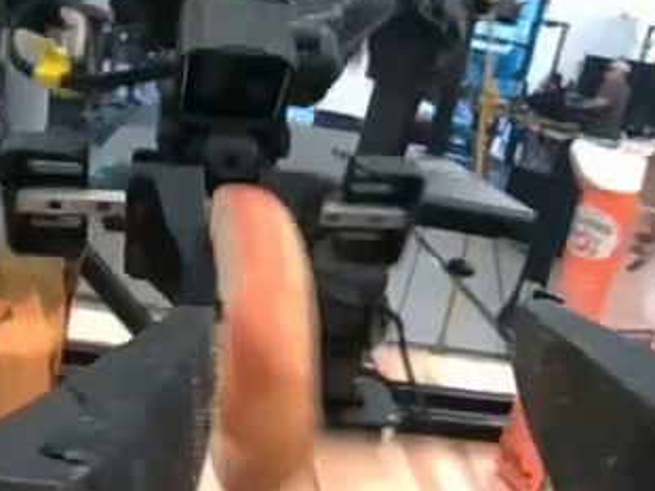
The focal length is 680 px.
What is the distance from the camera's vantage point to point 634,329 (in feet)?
1.915

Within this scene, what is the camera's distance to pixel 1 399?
547 millimetres

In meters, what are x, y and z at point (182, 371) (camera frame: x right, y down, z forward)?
(-0.018, 0.015, 0.083)

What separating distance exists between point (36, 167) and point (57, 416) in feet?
0.723

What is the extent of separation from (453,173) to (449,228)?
10.46 inches

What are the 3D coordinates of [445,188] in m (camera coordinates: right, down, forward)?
(0.212, -0.104, 1.234)

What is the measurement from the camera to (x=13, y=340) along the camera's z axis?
21.07 inches

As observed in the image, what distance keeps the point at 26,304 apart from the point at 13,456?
20.38 inches

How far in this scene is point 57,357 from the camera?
22.39 inches

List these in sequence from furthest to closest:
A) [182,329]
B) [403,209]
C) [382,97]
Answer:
[382,97], [403,209], [182,329]

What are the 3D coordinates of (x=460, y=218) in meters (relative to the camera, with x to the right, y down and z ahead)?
(0.225, -0.048, 1.163)

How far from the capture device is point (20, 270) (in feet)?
1.710

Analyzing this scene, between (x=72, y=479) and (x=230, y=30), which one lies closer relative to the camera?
(x=72, y=479)

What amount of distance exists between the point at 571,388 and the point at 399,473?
1.889 feet

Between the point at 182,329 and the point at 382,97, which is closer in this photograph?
the point at 182,329

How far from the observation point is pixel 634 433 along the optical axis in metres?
0.075

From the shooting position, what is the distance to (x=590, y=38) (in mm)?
4887

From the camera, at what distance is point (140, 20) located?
1.041ft

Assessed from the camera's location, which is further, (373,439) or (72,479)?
(373,439)

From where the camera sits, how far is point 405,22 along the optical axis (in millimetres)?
592

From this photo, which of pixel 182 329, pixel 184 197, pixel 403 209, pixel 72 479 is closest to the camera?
pixel 72 479

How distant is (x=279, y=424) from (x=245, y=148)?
149 millimetres

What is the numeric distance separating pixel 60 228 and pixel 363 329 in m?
0.409
